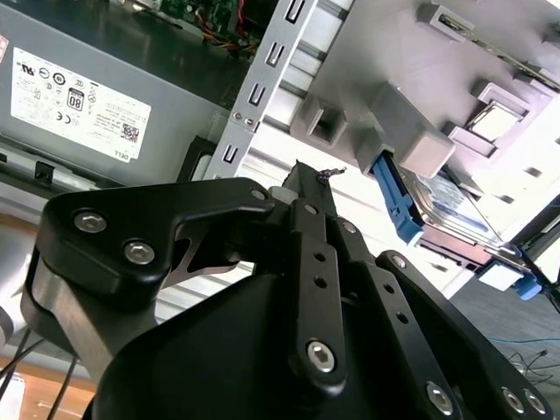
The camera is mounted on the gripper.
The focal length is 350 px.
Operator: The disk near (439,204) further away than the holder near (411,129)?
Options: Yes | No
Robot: Yes
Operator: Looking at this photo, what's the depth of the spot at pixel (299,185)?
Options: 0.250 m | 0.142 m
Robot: 0.142 m
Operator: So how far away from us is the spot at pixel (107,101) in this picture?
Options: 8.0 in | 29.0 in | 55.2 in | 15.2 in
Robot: 8.0 in
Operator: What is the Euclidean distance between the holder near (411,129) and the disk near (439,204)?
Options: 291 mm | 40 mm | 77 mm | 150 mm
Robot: 77 mm
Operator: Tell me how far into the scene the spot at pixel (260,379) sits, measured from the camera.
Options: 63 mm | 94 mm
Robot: 63 mm
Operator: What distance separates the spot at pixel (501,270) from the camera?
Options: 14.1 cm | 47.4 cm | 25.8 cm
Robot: 25.8 cm
